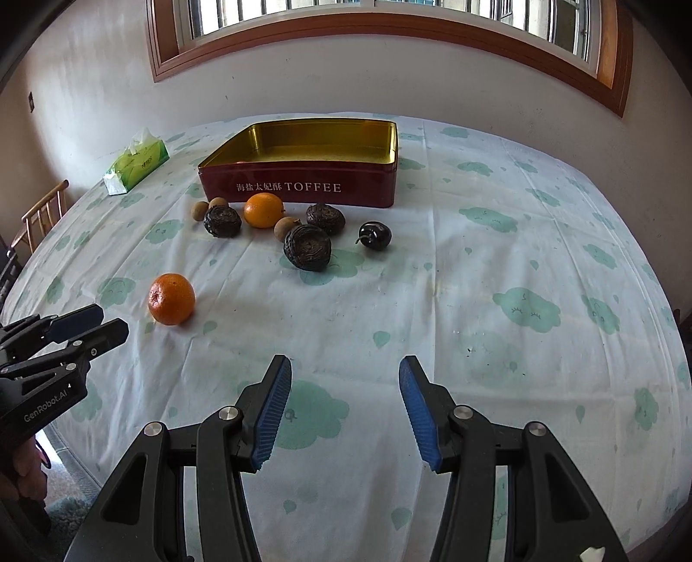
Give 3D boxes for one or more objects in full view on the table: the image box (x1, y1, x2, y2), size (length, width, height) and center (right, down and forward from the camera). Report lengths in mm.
dried black mushroom: [284, 224, 331, 271]; [36, 29, 29]; [-30, -24, 211] mm
dried black mushroom: [356, 221, 392, 251]; [26, 18, 20]; [25, -36, 225] mm

